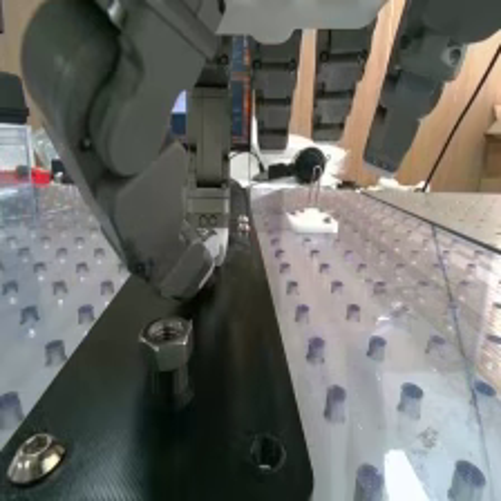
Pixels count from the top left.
[INFO] the hexagonal metal nut camera depth: 7.6 cm.
[INFO] the hexagonal metal nut width: 1.2 cm.
